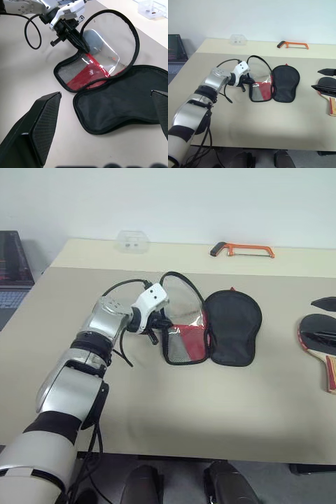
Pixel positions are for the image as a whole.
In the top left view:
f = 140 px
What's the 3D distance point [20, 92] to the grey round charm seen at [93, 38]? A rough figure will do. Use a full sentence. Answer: The Euclidean distance from point [20, 92] to the grey round charm seen at [93, 38] measures 10 inches.
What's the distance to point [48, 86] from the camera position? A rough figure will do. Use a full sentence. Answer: The camera is separated from point [48, 86] by 14 inches.
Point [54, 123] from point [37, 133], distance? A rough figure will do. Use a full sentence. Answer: The segment joining point [54, 123] and point [37, 133] has a length of 1 inch.
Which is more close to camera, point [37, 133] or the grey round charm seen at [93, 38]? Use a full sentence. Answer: Between point [37, 133] and the grey round charm seen at [93, 38], the one closer to the camera is point [37, 133].
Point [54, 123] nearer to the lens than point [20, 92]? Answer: Yes
